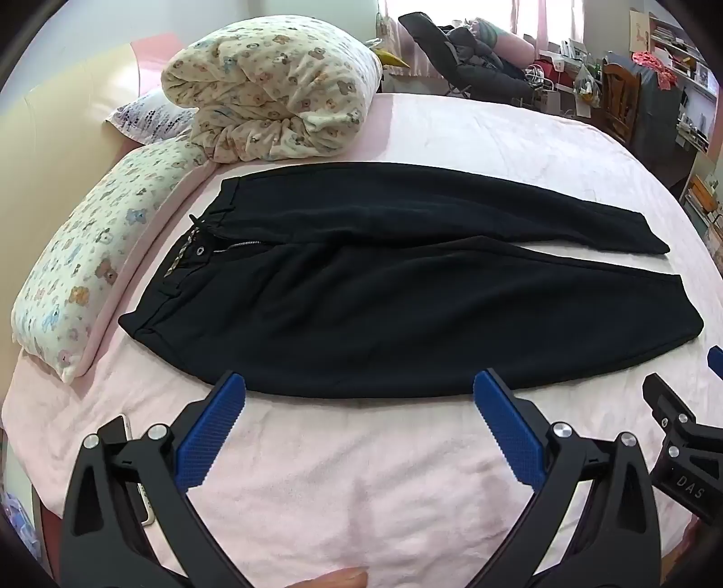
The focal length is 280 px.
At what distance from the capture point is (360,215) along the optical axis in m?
0.36

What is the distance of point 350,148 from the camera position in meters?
0.56

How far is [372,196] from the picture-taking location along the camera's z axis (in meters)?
0.42

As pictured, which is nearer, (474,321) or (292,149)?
(474,321)

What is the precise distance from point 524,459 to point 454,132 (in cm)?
74.6

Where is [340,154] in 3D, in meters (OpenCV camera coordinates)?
(-0.045, -0.290, 0.516)

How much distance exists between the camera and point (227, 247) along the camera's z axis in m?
0.36

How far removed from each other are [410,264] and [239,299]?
0.666ft

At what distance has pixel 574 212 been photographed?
323 millimetres

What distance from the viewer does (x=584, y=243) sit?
13.44 inches

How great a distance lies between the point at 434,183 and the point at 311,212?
20.1 centimetres

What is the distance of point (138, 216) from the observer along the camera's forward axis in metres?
0.35

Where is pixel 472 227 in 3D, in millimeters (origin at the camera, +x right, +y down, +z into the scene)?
(142, -88, 332)

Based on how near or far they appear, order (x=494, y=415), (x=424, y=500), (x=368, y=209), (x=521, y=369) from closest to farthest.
(x=494, y=415) → (x=424, y=500) → (x=521, y=369) → (x=368, y=209)

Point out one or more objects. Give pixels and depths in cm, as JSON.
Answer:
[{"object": "bed", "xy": [317, 474], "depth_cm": 20.0}, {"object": "pants", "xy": [407, 290], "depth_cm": 30.1}]

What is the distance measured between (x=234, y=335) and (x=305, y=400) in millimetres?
108

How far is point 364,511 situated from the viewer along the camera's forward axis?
0.18m
